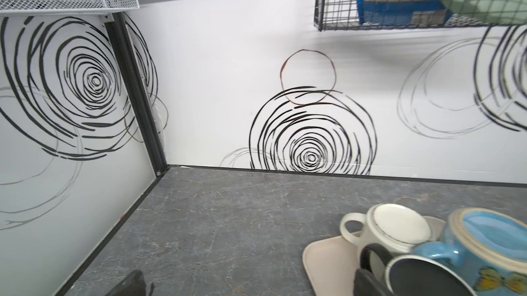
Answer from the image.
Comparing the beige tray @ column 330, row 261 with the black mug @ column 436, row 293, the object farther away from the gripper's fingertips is the beige tray.
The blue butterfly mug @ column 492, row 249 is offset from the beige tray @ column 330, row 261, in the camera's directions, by 12.0 centimetres to the right, 6.9 centimetres up and 12.5 centimetres back.
